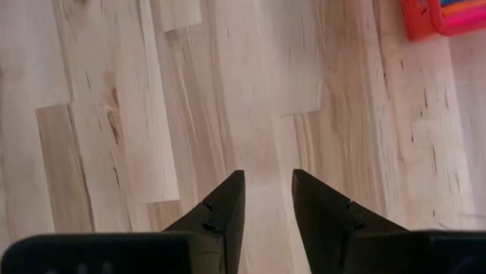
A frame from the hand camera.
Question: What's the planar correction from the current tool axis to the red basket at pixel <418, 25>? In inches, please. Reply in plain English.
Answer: Aligning the claw with the red basket at pixel <418, 25> in the gripper frame takes 4.0 in right and 2.7 in up.

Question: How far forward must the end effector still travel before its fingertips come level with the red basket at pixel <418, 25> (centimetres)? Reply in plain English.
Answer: Projected onto the approach axis, the distance from the fingertips to the red basket at pixel <418, 25> comes to 8.4 cm.

